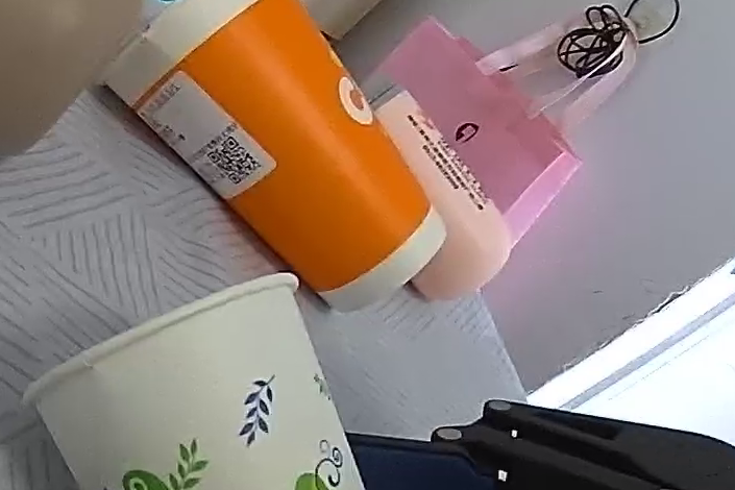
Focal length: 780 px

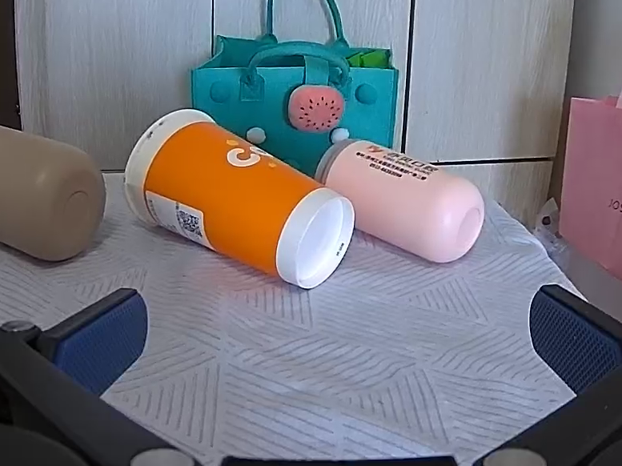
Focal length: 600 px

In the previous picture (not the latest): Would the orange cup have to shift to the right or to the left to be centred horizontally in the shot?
right
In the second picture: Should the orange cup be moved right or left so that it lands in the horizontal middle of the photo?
right
